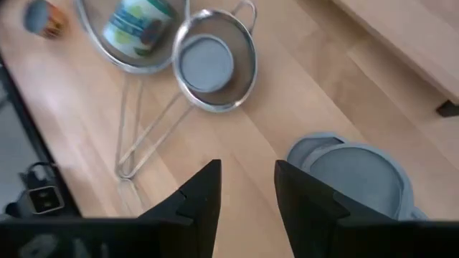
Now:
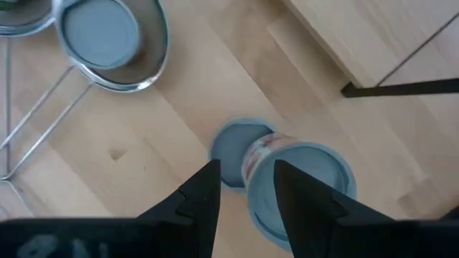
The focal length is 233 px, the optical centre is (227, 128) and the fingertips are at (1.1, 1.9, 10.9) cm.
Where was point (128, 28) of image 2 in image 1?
[225, 61]
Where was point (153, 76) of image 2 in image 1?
[240, 98]
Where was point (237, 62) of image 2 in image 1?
[317, 85]
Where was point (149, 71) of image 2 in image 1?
[237, 95]
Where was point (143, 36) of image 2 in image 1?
[236, 67]
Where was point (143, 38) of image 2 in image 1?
[235, 68]
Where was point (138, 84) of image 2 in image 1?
[228, 105]
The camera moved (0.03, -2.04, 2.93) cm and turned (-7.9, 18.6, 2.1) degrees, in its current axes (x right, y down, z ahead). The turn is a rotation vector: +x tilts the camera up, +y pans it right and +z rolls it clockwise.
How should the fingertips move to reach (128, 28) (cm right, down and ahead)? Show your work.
In image 1: (225, 61)
Lens distortion: small, but the parallax is too slight for a reliable depth
Estimated depth ≈ 19.9 cm
Right of the camera ≈ -8.6 cm
Down from the camera ≈ -8.7 cm
From the fingertips = (right, down, depth) - fingertips = (-8.6, -8.7, 19.9) - (1.1, 1.9, 10.9) = (-9.7, -10.6, 9.0) cm
Between the fingers? no
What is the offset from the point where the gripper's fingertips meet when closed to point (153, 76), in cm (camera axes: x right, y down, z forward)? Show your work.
In image 1: (240, 98)
Lens distortion: small
Without the rotation = (240, 98) rotated by (7.9, -18.6, -2.1) degrees = (160, 63)
Parallax in y = 63 - 76 = -13 px
Pixels from centre = 63 - 128 = -65 px
Depth = (focal length × move down - pixels from centre × move ahead) / parallax = (233 × (-2.04) - (-65) × 2.93) / (-13) = (-475.32 - (-190.45)) / (-13) = -284.87 / (-13) = 21.9 cm
Right of the camera ≈ -7.1 cm
Down from the camera ≈ -5.0 cm
From the fingertips = (right, down, depth) - fingertips = (-7.1, -5.0, 21.9) - (1.1, 1.9, 10.9) = (-8.2, -6.9, 11.0) cm
Between the fingers? no
